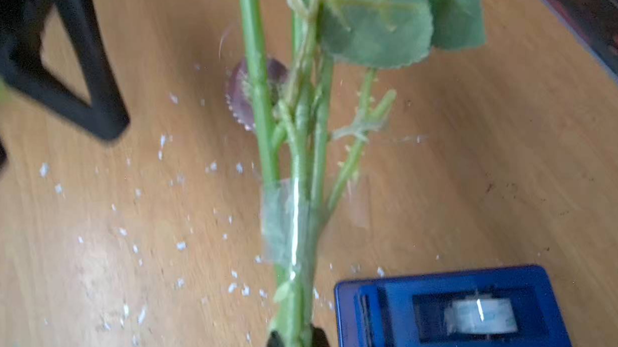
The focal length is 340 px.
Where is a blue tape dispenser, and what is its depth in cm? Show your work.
Position in the image: (466, 317)
Edge pixels: (338, 321), (559, 312)
Size in pixels = sqrt((559 - 338)^2 + (321 - 312)^2) = 221 px
Real size ≈ 15.5 cm
Distance from the camera = focal length * real size / size in pixels = 340 * 15.5 / 221 = 23.8 cm
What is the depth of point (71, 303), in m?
0.277
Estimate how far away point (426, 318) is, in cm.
23.7
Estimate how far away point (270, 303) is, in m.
0.286
